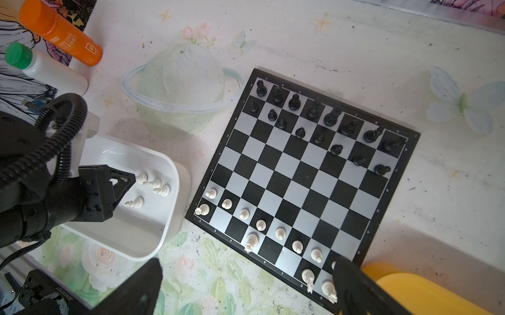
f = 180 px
Compared to 13 centimeters, is the board wider? Return JSON.
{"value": true}
Could you work out the distance between the white tray at (137, 231) and the orange bottle at (39, 17) (centimetres)? Return JSON.
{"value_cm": 39.1}
